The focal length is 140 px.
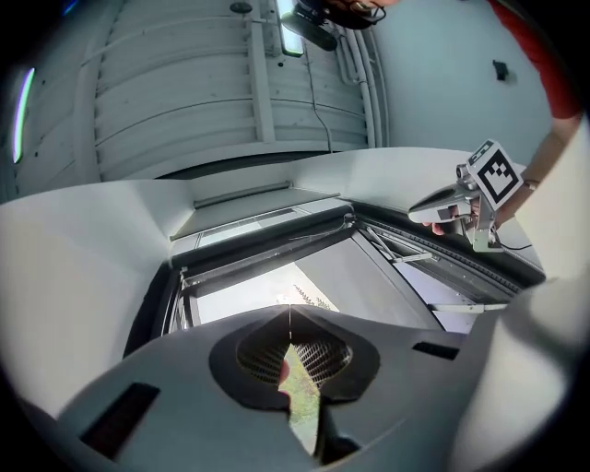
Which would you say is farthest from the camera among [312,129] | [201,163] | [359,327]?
[312,129]

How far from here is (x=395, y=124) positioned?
1.263 meters

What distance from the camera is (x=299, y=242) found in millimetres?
465

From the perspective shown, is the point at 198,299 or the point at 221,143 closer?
the point at 198,299

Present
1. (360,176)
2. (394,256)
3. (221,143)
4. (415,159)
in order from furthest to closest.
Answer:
(221,143)
(360,176)
(394,256)
(415,159)

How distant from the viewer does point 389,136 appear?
4.603 feet

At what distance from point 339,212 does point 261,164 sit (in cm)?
80.7

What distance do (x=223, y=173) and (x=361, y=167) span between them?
0.879m

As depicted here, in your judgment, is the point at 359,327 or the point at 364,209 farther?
the point at 364,209

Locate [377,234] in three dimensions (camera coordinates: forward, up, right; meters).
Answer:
(0.493, 0.005, 0.327)

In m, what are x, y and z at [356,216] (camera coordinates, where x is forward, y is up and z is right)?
(0.545, 0.081, 0.261)

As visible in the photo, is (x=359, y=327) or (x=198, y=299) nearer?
(x=359, y=327)

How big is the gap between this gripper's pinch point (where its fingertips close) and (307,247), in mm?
382

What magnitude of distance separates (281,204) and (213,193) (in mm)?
617

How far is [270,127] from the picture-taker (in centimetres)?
99.7

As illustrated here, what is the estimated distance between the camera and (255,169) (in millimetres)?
976

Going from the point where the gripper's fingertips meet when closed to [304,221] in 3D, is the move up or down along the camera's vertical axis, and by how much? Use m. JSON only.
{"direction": "up", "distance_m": 0.103}

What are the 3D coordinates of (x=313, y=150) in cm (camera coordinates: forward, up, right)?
(124.1, 83.8, 20.4)

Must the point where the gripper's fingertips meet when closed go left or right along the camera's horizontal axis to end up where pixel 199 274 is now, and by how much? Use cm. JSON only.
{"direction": "left", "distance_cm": 27.6}

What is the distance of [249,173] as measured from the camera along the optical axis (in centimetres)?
96.6

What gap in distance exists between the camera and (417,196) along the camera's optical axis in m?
0.361

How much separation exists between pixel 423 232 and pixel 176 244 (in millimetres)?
802

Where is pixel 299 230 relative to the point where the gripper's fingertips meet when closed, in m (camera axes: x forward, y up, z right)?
(0.364, 0.073, 0.013)

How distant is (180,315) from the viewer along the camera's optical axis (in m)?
0.263

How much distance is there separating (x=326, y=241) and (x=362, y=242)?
0.161m

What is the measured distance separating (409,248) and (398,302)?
0.636 ft

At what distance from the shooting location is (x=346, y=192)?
0.648m
